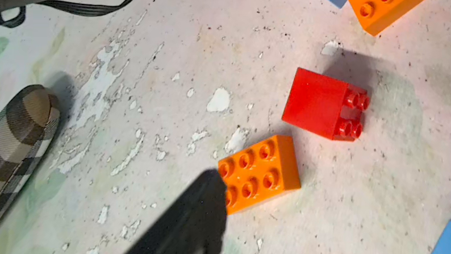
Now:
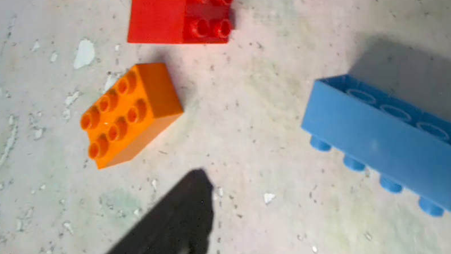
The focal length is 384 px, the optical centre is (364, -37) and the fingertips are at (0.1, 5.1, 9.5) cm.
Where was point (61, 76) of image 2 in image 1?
[193, 112]
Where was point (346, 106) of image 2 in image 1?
out of view
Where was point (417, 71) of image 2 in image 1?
out of view
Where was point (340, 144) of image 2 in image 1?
out of view
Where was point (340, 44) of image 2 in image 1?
out of view
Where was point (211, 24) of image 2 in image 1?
[352, 126]
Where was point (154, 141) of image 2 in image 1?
[268, 204]
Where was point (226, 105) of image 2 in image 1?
[342, 197]
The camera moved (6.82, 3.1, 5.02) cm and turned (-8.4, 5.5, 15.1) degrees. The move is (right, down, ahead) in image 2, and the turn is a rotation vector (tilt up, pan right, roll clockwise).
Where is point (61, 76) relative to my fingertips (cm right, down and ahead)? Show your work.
Match in image 1: (193, 112)
Lens distortion: small
With the camera's turn undone = (193, 112) rotated by (8.4, -5.5, -15.1) degrees = (196, 99)
Parallax in x = 196 − 61 = 135 px
Pixels from centre = 196 − 364 = -168 px
Depth = (focal length × move right − pixels from centre × move ahead) / parallax = (384 × 6.82 − (-168) × 5.02) / 135 = (2618.88 − (-843.36)) / 135 = 3462.24 / 135 = 25.6 cm
Right of the camera ≈ -20.4 cm
Down from the camera ≈ 7.1 cm
Offset = (right, down, depth) − fingertips = (-20.4, 7.1, 25.6) − (0.1, 5.1, 9.5) = (-20.5, 2.0, 16.1) cm
Between the fingers? no
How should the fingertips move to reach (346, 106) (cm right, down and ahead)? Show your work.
Match in image 1: out of view, so can't triangulate
Depth by eye ≈ 14.8 cm
Right of the camera ≈ -0.7 cm
Down from the camera ≈ 5.1 cm
Offset = (right, down, depth) − fingertips = (-0.7, 5.1, 14.8) − (0.1, 5.1, 9.5) = (-0.8, 0.0, 5.3) cm
Between the fingers? no
